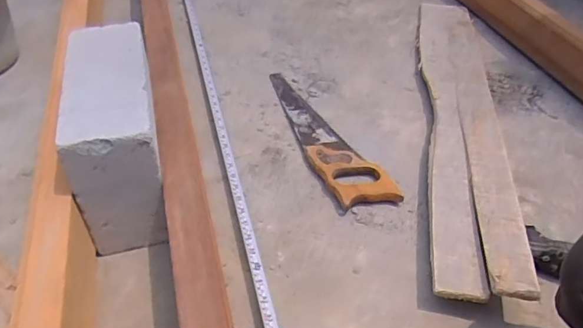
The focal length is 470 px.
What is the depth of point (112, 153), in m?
0.62
